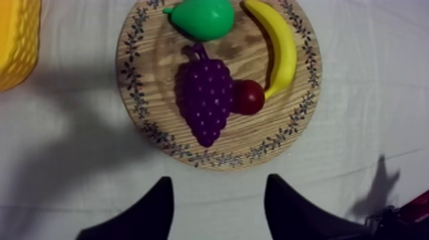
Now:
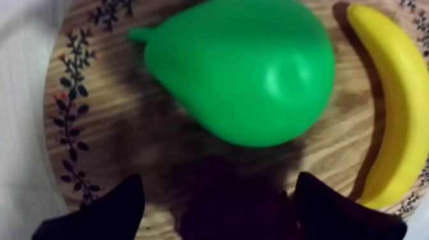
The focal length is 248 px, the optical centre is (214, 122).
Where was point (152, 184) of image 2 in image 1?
[167, 73]
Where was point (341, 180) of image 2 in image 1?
[257, 77]
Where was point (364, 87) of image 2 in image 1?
[258, 33]
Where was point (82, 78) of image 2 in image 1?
[141, 25]
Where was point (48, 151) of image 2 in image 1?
[117, 57]
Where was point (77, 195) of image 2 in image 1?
[128, 80]
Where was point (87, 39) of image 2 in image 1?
[146, 11]
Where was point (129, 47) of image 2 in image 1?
[163, 16]
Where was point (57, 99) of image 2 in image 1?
[128, 33]
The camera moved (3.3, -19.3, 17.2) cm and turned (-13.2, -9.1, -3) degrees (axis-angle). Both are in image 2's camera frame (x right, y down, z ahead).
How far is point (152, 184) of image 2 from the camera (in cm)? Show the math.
Match in image 1: (167, 73)
Lens distortion: small
With the camera's turn undone = (167, 73) rotated by (13.2, 9.1, 3) degrees = (209, 9)
Parallax in y = 9 − 184 = -175 px
Pixels from centre = 9 − 122 = -113 px
Depth = (focal length × move down − pixels from centre × move ahead) ÷ parallax = (248 × (-19.3) − (-113) × 17.2) ÷ (-175) = (-4786.4 − (-1943.6)) ÷ (-175) = -2842.8 ÷ (-175) = 16.2 cm
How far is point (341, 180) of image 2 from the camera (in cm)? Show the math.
Match in image 1: (257, 77)
Lens distortion: too large to triangulate
Estimated depth ≈ 16.6 cm
